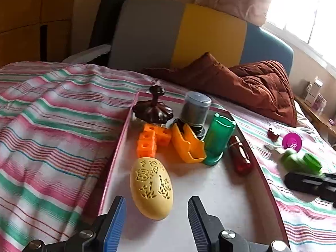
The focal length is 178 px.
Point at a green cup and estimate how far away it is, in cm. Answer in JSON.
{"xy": [218, 139], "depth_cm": 23.5}
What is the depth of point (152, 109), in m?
0.25
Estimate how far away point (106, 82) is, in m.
0.40
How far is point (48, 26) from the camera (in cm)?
77.1
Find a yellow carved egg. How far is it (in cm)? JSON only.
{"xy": [151, 188], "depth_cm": 15.1}
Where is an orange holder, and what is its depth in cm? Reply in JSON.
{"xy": [187, 143], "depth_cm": 22.3}
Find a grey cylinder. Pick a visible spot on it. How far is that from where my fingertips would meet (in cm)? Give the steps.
Where the fingertips would meet: at (156, 198), depth ≈ 13.1 cm
Grey cylinder: at (196, 110), depth ≈ 25.3 cm
Ahead = object depth − fingertip depth = 25.3 − 13.1 = 12.2 cm
Right of the fingertips ≈ 5.8 cm
Down from the fingertips ≈ -9.7 cm
Straight-line distance = √(ahead² + right² + down²) = √(12.2² + 5.8² + (-9.7)²) = 16.6 cm
